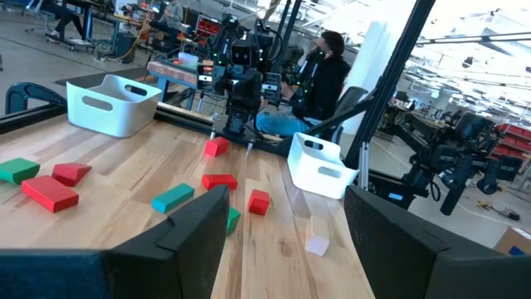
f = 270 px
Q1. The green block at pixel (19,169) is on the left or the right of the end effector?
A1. Left for the green block at pixel (19,169).

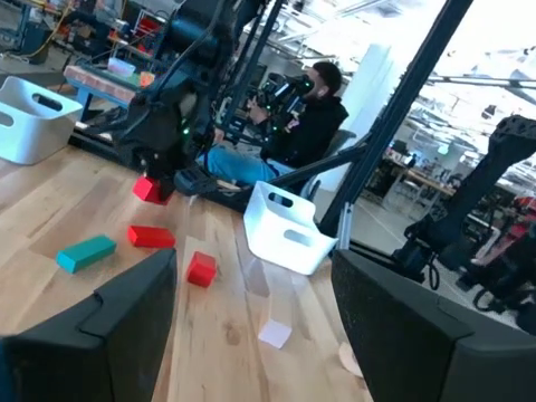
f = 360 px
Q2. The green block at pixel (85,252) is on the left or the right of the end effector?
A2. Left for the green block at pixel (85,252).

